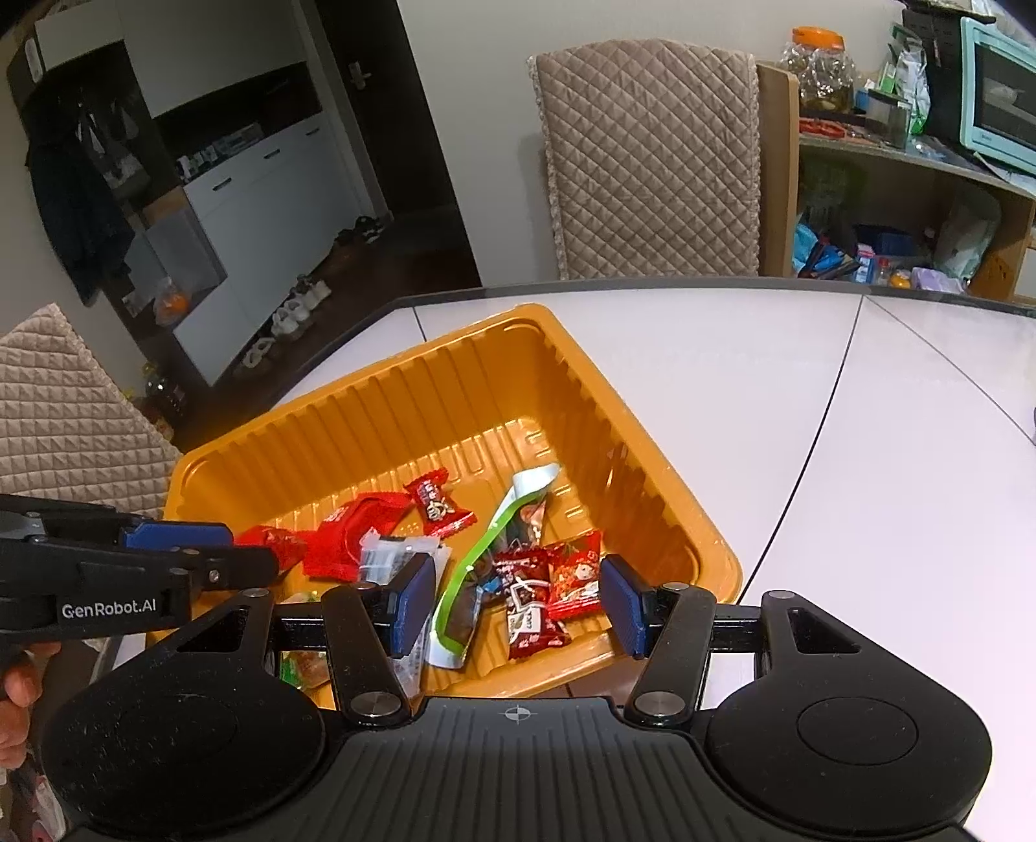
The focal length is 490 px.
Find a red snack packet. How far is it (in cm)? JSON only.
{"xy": [440, 515], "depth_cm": 26.8}
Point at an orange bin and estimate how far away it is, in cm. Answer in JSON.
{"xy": [494, 399], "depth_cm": 31.0}
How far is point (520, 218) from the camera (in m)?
1.220
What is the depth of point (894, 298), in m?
0.337
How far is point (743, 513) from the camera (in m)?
0.246
